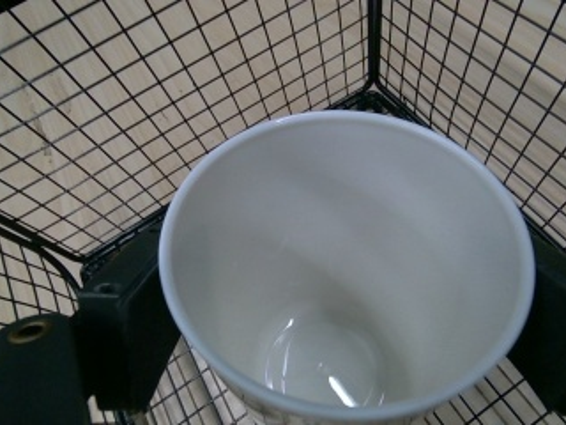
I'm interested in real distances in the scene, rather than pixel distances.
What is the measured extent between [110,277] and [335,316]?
0.074 m

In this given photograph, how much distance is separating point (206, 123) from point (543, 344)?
22.4cm

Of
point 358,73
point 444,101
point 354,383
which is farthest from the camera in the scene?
point 358,73

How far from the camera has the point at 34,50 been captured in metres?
0.324

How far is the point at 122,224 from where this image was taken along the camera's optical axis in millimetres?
226

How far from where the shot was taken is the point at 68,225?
23.4 centimetres

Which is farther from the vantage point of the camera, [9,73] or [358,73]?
[9,73]

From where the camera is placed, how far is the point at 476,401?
15.4 cm

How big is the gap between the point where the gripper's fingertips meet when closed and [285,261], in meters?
0.013

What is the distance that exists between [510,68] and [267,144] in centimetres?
20.9

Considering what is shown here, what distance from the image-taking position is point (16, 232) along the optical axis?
17.9 cm

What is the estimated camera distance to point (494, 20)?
0.242 m

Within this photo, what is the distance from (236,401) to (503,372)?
0.376ft

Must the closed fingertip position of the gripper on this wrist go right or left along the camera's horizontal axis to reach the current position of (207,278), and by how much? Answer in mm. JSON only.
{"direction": "left", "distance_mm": 28}

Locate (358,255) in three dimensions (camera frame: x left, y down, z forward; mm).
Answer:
(-21, 12, 107)

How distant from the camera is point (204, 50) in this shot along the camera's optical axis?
28.4 cm

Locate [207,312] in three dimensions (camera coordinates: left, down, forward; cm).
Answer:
(1.6, 2.1, 8.0)

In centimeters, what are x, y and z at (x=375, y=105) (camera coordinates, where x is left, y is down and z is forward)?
(-5.5, -6.3, 22.6)

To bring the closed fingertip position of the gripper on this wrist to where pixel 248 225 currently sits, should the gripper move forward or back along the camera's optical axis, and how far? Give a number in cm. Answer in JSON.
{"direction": "back", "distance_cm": 1.9}

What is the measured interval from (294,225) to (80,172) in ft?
0.673

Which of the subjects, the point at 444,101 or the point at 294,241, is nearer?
the point at 294,241

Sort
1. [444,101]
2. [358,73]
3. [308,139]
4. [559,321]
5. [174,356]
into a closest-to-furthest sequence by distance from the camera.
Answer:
[559,321] → [308,139] → [174,356] → [444,101] → [358,73]

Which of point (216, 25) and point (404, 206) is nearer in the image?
point (404, 206)

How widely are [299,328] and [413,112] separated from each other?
15.2 cm

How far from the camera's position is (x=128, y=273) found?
0.227 ft

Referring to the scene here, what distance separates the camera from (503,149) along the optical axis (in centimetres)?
19.9

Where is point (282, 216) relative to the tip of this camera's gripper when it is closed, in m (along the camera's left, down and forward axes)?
(0.012, -0.007, -0.014)
